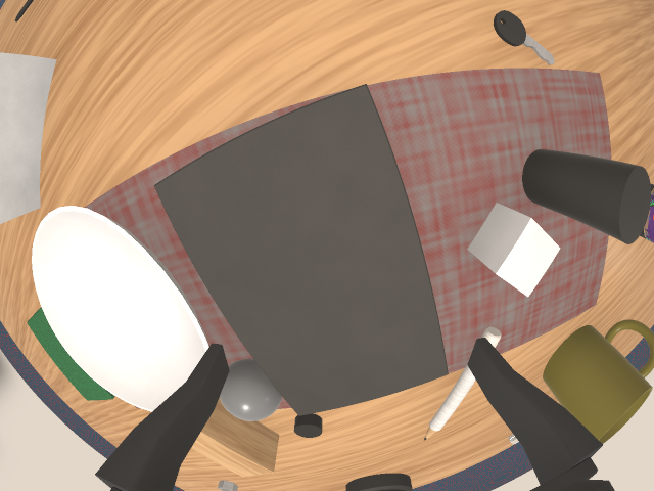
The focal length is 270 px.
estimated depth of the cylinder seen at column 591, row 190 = 77 millimeters
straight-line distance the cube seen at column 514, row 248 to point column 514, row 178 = 48 millimeters
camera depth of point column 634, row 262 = 150 millimeters
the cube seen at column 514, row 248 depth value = 109 millimeters
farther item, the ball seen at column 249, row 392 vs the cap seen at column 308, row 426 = The cap
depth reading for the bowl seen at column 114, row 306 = 158 millimeters
